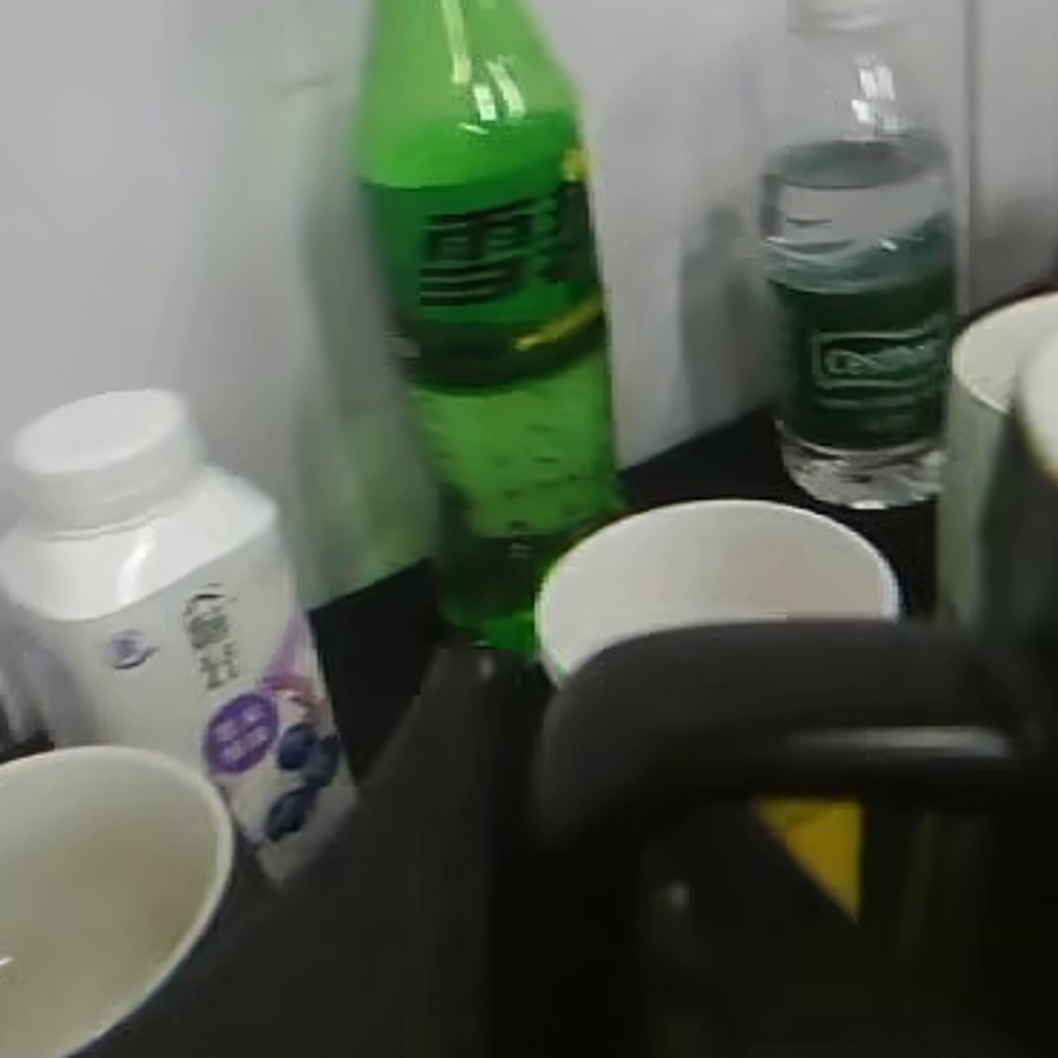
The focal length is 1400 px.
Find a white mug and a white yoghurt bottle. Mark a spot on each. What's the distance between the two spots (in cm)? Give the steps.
White mug: pixel (990, 350), depth ≈ 33.5 cm
White yoghurt bottle: pixel (147, 576), depth ≈ 29.0 cm
Difference across the image ≈ 19.5 cm
Depth difference = 33.5 - 29.0 = 4.5 cm
Total distance = √(difference across the image² + depth difference²) = √(19.5² + 4.5²) = 20.0 cm
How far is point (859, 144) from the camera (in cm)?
39.0
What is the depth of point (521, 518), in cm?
36.0
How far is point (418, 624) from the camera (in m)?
0.41
